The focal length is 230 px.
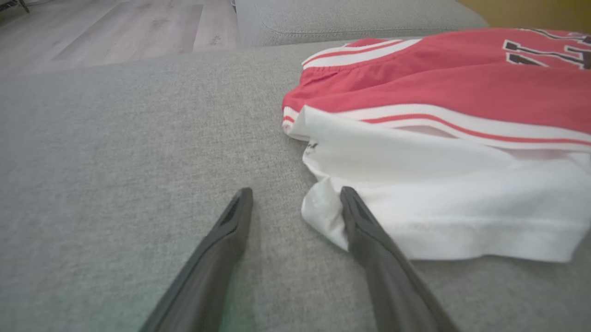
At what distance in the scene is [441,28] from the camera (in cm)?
43.6

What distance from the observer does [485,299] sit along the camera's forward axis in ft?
0.257

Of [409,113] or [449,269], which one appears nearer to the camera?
[449,269]

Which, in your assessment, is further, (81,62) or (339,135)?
(81,62)

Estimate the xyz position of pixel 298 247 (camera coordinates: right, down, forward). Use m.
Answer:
(0.001, 0.028, 0.089)

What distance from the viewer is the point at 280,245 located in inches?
3.52

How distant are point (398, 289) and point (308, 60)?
0.158m

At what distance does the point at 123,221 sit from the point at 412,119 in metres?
0.146

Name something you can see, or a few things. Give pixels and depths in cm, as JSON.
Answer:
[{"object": "garment", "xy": [443, 106], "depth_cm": 12.1}]

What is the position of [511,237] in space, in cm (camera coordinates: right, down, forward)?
(8.6, 2.4, 8.6)

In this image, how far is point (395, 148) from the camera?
0.103m

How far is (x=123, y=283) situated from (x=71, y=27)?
87.03 inches

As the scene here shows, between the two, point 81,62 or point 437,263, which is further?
point 81,62

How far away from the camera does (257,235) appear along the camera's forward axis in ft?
0.301

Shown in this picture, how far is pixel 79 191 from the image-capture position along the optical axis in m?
0.105

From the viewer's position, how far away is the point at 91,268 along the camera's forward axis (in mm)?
83

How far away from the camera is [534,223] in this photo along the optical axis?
8.4 centimetres

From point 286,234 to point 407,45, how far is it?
6.34 inches
